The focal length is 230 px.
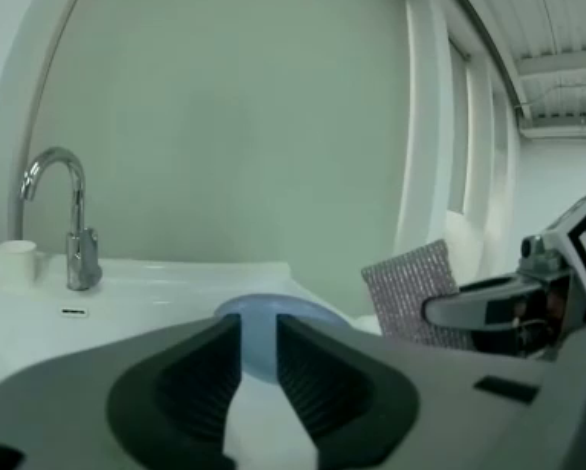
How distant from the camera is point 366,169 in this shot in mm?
984

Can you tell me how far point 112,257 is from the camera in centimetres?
52.0

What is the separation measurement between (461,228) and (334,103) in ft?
5.242

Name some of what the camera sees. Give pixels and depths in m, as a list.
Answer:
- plate (317, 311): 0.483 m

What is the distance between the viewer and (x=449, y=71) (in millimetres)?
1045

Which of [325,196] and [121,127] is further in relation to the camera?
[325,196]

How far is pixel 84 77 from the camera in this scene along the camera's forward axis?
0.368 metres

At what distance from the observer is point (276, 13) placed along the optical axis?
604 mm

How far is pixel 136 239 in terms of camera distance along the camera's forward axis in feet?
1.802

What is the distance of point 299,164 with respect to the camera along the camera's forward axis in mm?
786

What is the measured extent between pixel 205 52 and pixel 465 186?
82.50 inches

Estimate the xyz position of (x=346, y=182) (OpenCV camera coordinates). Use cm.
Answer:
(22.3, -21.1, 93.1)

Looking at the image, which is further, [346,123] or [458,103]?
[458,103]

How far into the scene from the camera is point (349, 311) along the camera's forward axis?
1117mm

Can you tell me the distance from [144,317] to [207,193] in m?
0.384

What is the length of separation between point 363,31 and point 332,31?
224mm

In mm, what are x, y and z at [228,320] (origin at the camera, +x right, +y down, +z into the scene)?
(-26, 37, 94)

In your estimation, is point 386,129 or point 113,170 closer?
point 113,170
